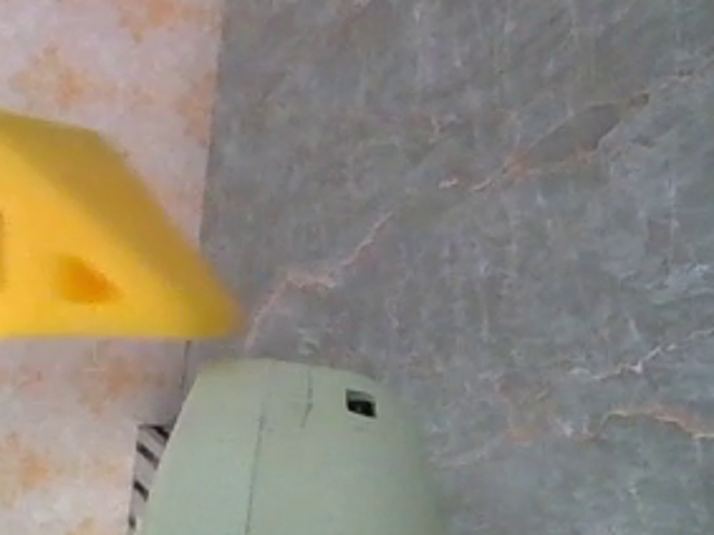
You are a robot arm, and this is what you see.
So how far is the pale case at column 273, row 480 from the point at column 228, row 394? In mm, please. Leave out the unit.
13
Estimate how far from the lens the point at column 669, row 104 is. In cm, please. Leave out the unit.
31.8
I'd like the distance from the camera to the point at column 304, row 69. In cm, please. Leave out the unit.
55.1
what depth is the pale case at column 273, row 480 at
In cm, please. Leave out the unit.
8.2
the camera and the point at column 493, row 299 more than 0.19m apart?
yes
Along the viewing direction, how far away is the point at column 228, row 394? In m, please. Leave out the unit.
0.092
